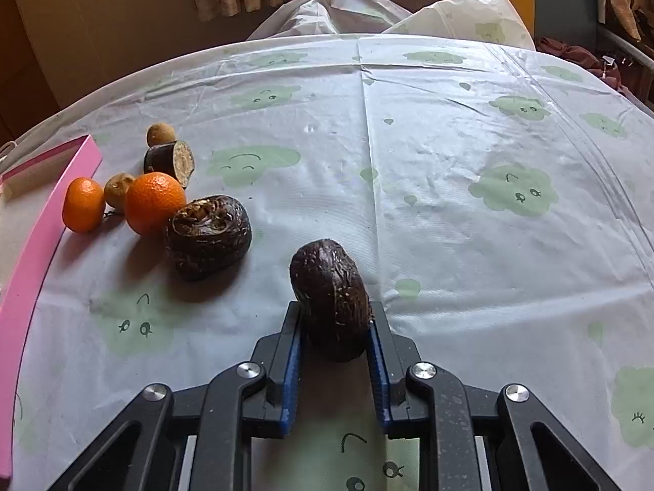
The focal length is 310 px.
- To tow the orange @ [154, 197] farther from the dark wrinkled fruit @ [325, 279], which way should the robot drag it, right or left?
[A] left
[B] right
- [A]
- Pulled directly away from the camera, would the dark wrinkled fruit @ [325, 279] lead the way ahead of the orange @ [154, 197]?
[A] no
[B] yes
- [A]
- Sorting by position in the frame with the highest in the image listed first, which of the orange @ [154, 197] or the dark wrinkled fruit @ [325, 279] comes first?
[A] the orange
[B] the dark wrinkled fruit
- [A]
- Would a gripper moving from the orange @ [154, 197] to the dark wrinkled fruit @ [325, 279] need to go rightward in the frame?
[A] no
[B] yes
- [B]
